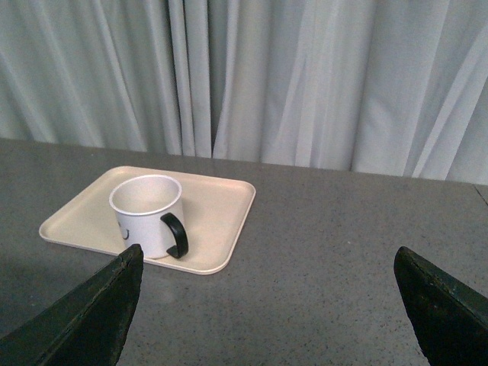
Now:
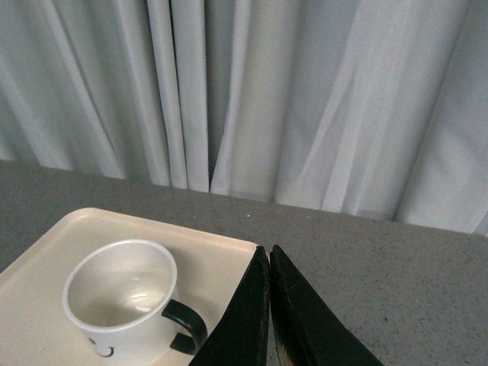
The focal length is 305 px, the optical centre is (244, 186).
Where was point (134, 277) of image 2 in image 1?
[166, 191]
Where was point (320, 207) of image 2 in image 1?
[294, 163]
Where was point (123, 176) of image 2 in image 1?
[145, 150]
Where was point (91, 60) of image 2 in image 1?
[127, 60]
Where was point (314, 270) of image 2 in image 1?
[287, 197]
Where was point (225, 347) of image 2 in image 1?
on the gripper
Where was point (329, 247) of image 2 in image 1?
[298, 186]
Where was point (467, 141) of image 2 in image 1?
[384, 104]
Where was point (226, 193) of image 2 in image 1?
[224, 157]
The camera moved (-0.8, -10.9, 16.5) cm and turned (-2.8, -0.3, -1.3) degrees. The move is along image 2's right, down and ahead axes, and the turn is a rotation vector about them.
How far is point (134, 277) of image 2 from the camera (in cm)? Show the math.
Same point in image 1: (166, 191)
Lens distortion: small
Without the rotation = (166, 191) rotated by (2.8, 0.3, 1.3) degrees = (168, 174)
Disparity in y = 174 - 277 = -103 px
Pixels from centre = 174 - 186 = -12 px
Depth = (focal length × move down - pixels from centre × move ahead) / disparity = (305 × (-10.9) - (-12) × 16.5) / (-103) = (-3324.5 - (-198)) / (-103) = -3126.5 / (-103) = 30.4 cm
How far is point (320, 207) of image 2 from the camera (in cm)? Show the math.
Same point in image 1: (294, 163)
Lens distortion: small
Without the rotation = (294, 163) rotated by (2.8, 0.3, 1.3) degrees = (297, 149)
Disparity in y = 149 - 207 = -58 px
Pixels from centre = 149 - 186 = -37 px
Depth = (focal length × move down - pixels from centre × move ahead) / disparity = (305 × (-10.9) - (-37) × 16.5) / (-58) = (-3324.5 - (-610.5)) / (-58) = -2714 / (-58) = 46.8 cm
